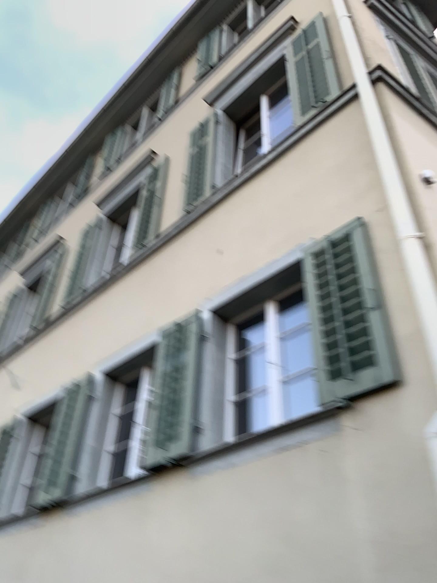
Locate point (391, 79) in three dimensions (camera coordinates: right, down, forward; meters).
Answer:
(1.47, -1.74, 4.12)

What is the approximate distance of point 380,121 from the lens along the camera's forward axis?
349cm

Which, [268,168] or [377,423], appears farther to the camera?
[268,168]

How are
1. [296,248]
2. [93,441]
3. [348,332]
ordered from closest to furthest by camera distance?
[348,332], [296,248], [93,441]

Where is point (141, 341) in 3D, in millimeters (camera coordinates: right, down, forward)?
(-731, 535, 4645)

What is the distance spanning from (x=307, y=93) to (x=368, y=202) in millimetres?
1993

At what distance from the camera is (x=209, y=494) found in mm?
3023

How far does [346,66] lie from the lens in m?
4.03

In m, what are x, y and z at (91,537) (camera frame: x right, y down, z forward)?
(-0.97, 1.93, 3.73)

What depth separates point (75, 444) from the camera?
14.8 feet

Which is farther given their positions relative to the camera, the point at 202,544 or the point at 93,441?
the point at 93,441

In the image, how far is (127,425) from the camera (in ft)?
14.7

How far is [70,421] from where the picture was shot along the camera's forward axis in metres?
4.68

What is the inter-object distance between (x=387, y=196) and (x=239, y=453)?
181 centimetres

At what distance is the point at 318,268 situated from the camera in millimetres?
3221

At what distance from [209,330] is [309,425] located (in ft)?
4.42

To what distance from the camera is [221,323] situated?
3967 millimetres

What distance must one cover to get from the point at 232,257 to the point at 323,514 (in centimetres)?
233

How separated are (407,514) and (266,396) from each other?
1.41 m

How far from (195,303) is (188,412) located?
1.11 metres

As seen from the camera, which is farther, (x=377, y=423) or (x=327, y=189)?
(x=327, y=189)

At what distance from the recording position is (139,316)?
16.3ft

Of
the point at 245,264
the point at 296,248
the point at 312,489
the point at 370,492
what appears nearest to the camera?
the point at 370,492
